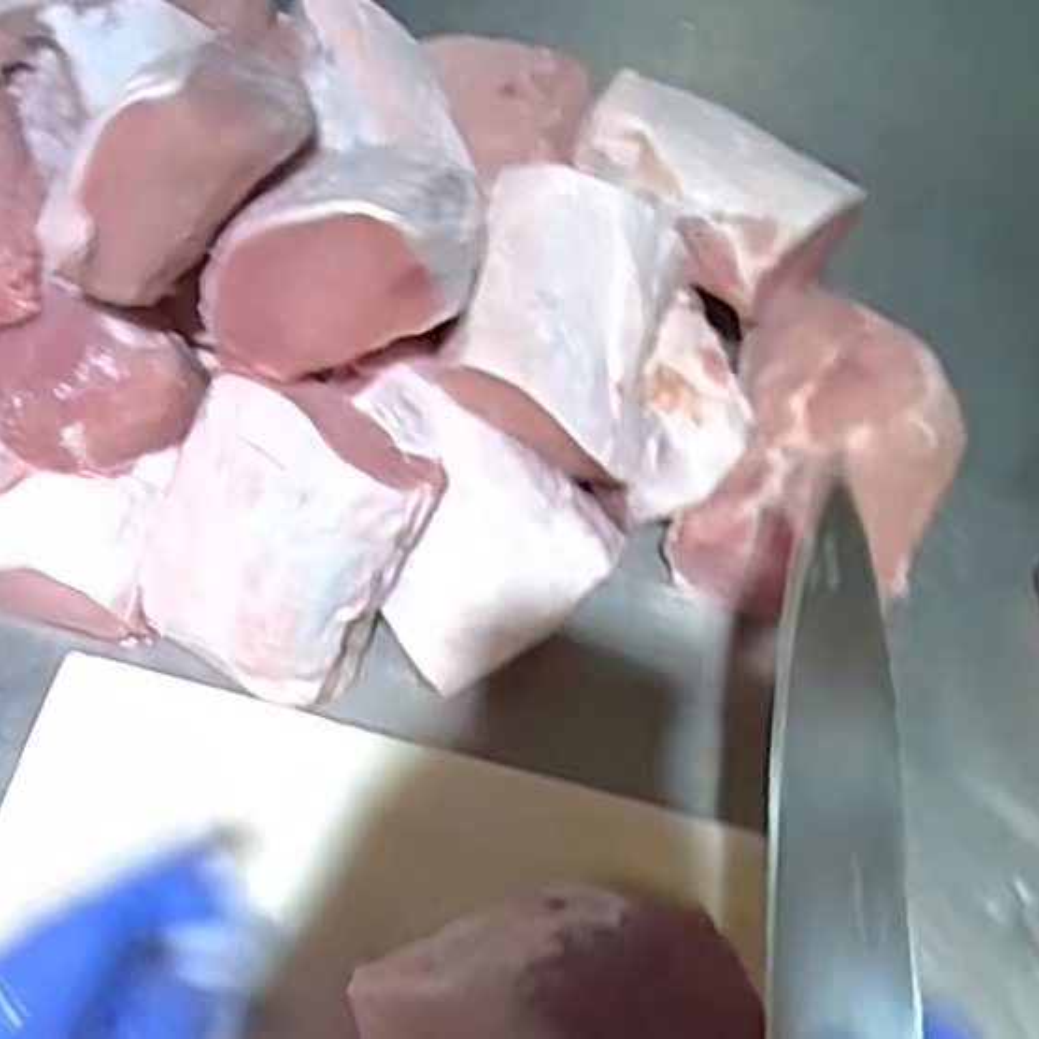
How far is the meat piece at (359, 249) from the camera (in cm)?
51.9
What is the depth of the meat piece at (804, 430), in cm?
61.4
